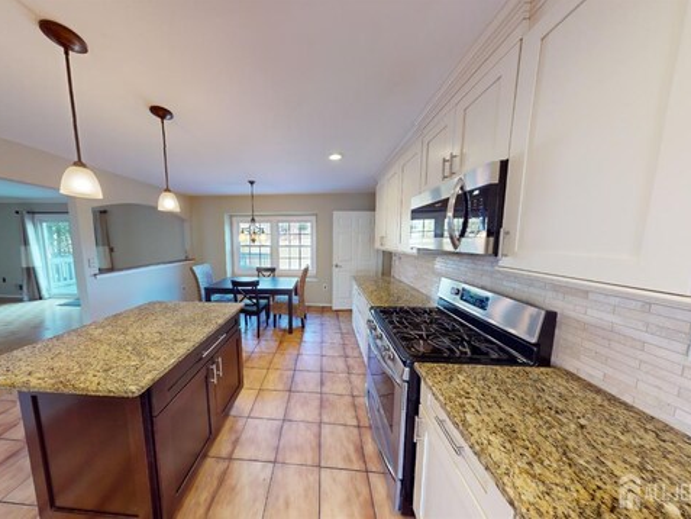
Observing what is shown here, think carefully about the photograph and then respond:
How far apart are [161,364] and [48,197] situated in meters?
6.72

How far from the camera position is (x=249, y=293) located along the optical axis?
3634 millimetres

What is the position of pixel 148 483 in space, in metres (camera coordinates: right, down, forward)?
(-0.91, 1.01, 1.07)

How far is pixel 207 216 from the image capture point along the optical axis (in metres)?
4.95

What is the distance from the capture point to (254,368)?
2794 millimetres

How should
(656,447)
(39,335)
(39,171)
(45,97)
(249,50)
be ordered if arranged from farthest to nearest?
(39,335) > (39,171) > (45,97) > (249,50) > (656,447)

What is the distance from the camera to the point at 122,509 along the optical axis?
3.53 ft

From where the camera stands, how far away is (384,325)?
5.76ft

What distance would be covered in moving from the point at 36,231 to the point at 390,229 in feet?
24.6

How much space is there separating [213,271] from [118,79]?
425 centimetres

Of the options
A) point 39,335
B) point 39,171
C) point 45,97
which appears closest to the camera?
point 45,97

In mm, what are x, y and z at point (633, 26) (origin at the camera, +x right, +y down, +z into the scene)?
(689, -578, 778)

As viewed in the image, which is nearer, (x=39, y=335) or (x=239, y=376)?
(x=239, y=376)

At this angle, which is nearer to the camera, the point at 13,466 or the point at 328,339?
the point at 13,466

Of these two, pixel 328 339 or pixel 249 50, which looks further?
pixel 328 339

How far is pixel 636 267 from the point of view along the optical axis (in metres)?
0.75

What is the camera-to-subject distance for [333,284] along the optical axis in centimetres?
507

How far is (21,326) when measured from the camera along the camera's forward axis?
3.50 metres

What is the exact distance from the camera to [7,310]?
4.15 m

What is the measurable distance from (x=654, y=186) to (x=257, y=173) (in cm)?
339

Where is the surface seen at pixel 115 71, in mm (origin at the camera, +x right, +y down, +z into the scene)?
(-1268, -1017, 1241)

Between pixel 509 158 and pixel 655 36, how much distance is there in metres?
0.46

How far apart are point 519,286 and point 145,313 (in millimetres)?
2429
